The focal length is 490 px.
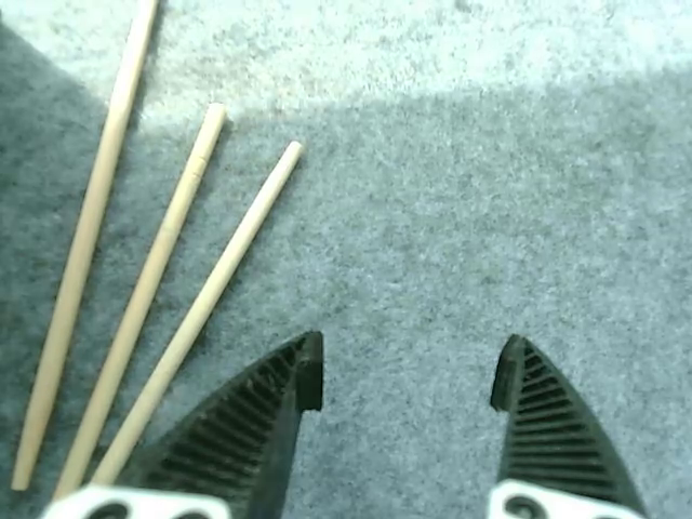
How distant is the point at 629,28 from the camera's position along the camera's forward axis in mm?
205

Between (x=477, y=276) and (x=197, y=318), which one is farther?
(x=477, y=276)

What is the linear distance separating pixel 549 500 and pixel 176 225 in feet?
0.405

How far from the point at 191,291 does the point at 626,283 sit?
0.491ft

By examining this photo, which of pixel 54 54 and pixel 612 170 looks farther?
pixel 612 170

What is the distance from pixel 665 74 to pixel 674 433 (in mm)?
142

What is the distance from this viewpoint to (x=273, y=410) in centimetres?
9.9

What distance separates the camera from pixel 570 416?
94mm

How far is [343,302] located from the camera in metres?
0.155

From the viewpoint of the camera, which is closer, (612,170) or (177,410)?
(177,410)

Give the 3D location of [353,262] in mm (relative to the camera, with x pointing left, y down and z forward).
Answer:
(0, 0, 159)

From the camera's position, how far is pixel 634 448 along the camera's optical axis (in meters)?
0.161

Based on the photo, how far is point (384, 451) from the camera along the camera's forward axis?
0.147 metres

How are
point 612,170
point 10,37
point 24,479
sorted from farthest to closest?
point 612,170 > point 10,37 > point 24,479

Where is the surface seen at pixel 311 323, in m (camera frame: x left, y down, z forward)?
(0.013, 0.020, 0.152)

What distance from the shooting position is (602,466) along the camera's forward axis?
0.082 m

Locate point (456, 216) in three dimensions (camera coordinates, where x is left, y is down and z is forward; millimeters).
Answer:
(-36, -16, 170)

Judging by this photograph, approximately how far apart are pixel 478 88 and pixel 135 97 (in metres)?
0.122

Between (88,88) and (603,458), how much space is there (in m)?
0.175

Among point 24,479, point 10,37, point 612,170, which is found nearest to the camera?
point 24,479

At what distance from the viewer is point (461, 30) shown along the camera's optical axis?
189 mm

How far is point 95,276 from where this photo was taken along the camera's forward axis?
0.146m

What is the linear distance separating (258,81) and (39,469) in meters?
0.135
